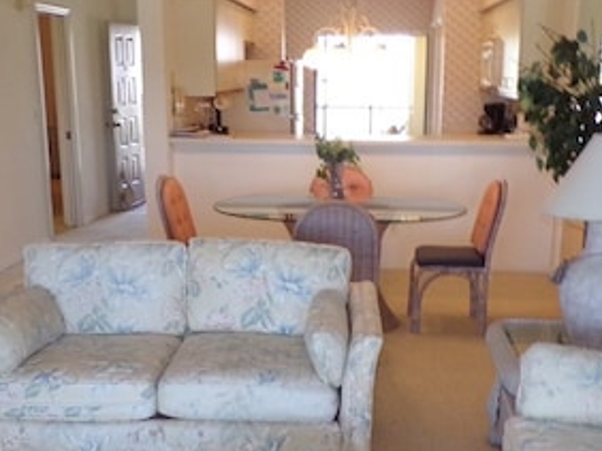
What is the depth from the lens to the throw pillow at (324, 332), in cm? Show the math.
Edge pixels: (342, 290), (328, 385)
True size across the view: about 31.6 cm
Size in the image = sqrt((342 - 328)^2 + (385 - 290)^2) = 96 px
Focal length: about 840 px
Distance = focal length * true size / size in the image = 840 * 31.6 / 96 = 276.5 cm
